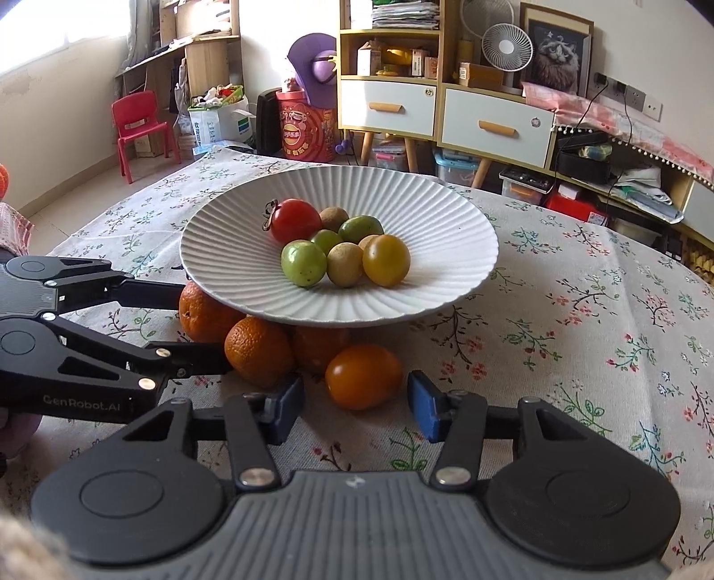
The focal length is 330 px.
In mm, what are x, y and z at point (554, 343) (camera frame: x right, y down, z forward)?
(126, 25, 182)

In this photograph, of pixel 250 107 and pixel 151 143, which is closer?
pixel 250 107

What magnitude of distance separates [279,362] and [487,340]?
0.118 meters

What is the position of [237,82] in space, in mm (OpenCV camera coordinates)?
(-672, -1269, 1516)

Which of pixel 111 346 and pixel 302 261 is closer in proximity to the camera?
pixel 111 346

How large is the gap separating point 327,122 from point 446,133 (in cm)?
55.0

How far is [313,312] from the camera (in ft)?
0.506

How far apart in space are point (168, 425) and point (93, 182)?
2.407m

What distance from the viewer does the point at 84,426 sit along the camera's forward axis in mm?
138

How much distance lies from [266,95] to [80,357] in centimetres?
144.0

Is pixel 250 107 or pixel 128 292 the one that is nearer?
pixel 128 292

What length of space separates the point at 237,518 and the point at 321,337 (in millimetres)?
120

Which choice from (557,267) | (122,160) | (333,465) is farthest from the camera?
(122,160)

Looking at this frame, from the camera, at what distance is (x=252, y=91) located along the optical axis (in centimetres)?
150.2

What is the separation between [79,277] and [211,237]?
97mm

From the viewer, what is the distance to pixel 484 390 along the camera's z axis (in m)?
0.160

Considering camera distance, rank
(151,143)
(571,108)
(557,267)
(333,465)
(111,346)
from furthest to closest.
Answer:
(151,143)
(571,108)
(557,267)
(333,465)
(111,346)

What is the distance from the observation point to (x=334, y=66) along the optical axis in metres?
1.039

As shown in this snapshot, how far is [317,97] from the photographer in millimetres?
1142

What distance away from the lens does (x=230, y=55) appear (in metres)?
1.400

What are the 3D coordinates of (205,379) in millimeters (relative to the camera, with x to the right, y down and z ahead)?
(-84, 43, 170)

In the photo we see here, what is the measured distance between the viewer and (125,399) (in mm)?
97

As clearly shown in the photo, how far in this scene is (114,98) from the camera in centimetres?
157.3
